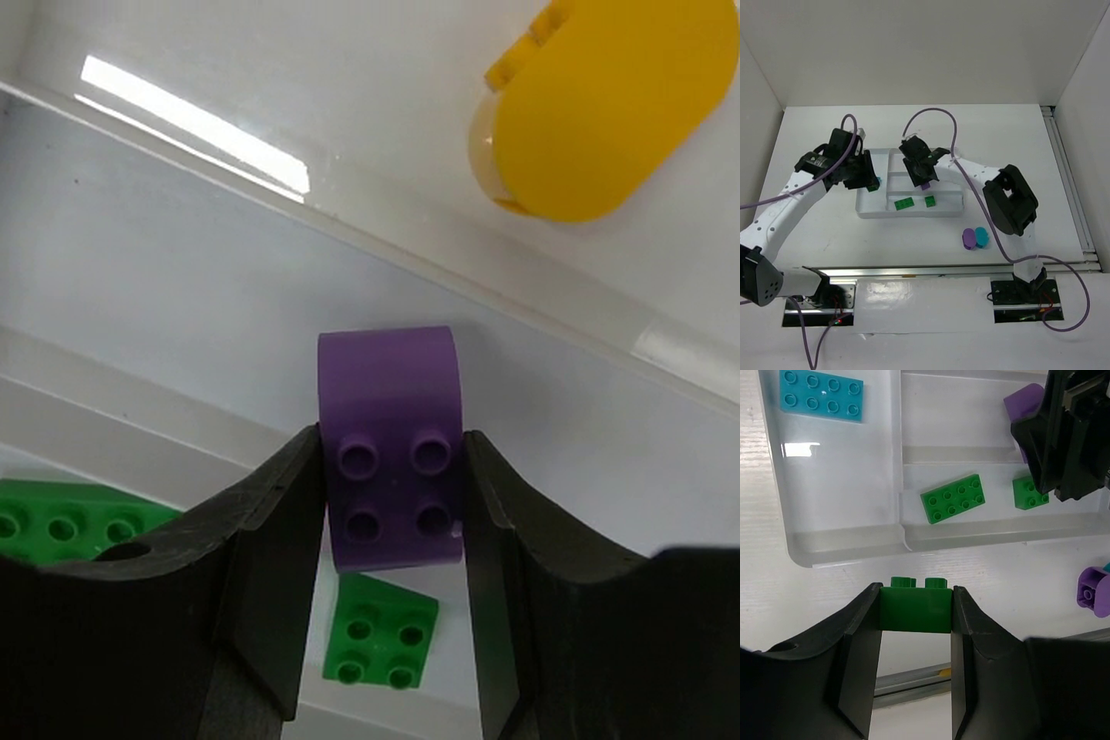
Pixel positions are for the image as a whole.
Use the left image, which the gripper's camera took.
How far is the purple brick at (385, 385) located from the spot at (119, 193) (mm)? 93
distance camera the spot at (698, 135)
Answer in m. 0.163
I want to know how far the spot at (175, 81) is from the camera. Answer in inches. 6.2
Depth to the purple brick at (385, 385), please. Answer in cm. 13.2
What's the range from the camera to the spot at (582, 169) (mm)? 135
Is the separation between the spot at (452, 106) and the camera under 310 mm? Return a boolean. true
